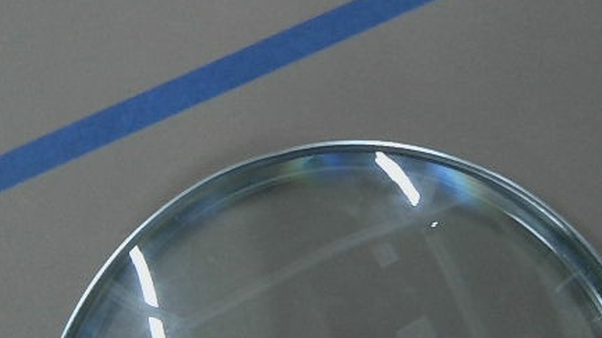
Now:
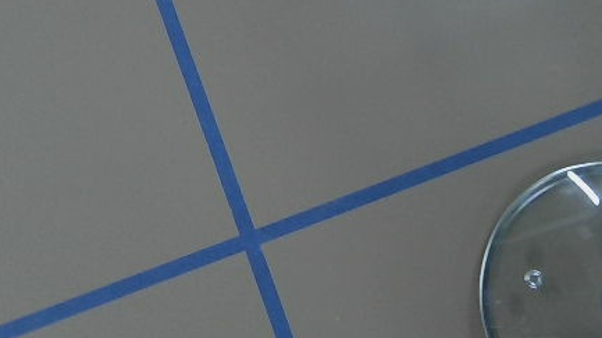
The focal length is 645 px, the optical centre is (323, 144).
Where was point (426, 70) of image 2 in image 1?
out of view
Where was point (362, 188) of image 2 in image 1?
out of view
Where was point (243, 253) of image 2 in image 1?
out of view
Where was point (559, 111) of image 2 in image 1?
[283, 27]
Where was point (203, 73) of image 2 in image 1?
out of view
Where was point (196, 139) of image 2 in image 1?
out of view
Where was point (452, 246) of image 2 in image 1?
out of view
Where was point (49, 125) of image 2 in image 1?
out of view
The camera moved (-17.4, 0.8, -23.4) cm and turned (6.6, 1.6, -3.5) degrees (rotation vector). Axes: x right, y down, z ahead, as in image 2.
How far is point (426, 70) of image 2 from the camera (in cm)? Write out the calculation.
In image 1: out of view, so can't triangulate
Depth ≈ 43.2 cm
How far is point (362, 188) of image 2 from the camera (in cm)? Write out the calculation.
In image 1: out of view, so can't triangulate
Depth ≈ 41.4 cm
